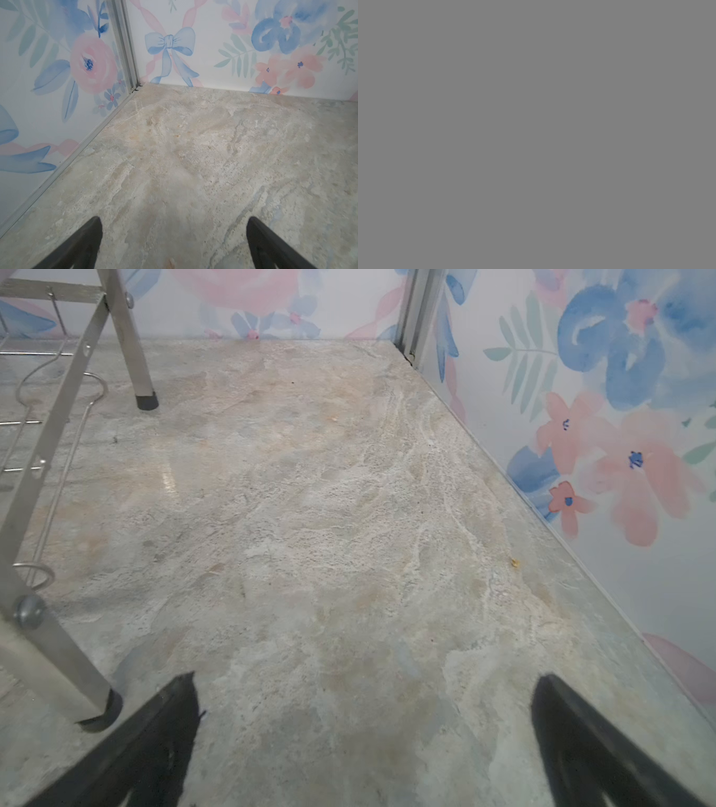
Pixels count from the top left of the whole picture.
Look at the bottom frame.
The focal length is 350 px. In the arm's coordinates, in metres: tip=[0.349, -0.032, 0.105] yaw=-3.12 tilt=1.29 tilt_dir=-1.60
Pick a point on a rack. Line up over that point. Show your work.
Rack: at (53, 658)
Where the gripper would land: (330, 776)
Offset right in the picture ≈ -0.100 m
Offset up in the picture ≈ 0.018 m
Picture right, in the arm's axes = (cos(yaw), sin(yaw)) = (cos(-3.12), sin(-3.12)) = (-1.000, -0.022)
Picture up, in the arm's axes = (-sin(yaw), cos(yaw)) = (0.022, -1.000)
Move = offset right * picture right + offset up * picture up = -0.100 * (-1.000, -0.022) + 0.018 * (0.022, -1.000) = (0.100, -0.016) m
Goal = tip + move = (0.349, -0.032) + (0.100, -0.016) = (0.449, -0.048) m
Distance to move = sqrt(0.100^2 + (-0.016)^2) = 0.101 m
Already lined up (within 0.02 m)? 0.101 >= 0.02, so no
